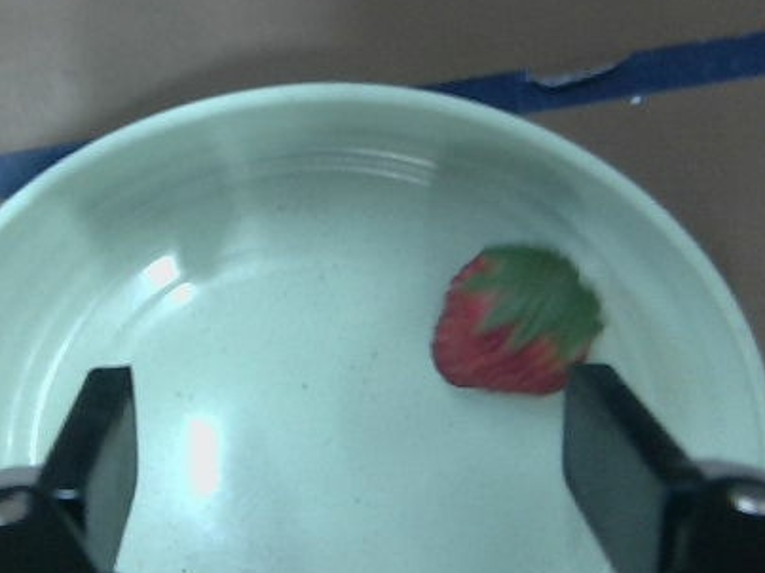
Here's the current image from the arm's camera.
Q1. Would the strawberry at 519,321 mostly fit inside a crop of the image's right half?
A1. yes

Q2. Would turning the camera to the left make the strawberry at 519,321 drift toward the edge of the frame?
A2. yes

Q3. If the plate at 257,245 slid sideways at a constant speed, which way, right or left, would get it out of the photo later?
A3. right

